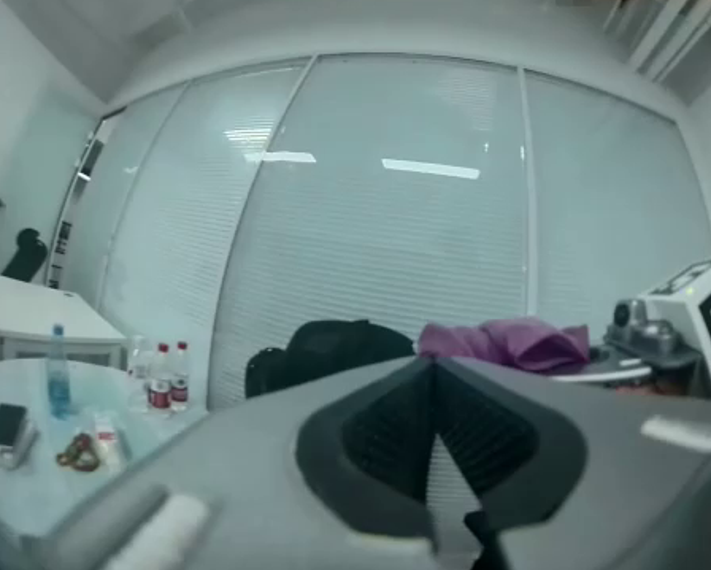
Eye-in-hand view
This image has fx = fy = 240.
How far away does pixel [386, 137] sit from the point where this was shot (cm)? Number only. 83.3
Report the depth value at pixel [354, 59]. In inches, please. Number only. 37.1
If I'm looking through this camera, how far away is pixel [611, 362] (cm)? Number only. 10.1
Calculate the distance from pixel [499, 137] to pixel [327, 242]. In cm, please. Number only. 78.2
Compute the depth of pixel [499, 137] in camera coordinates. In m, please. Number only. 0.701
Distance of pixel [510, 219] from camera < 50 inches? Yep
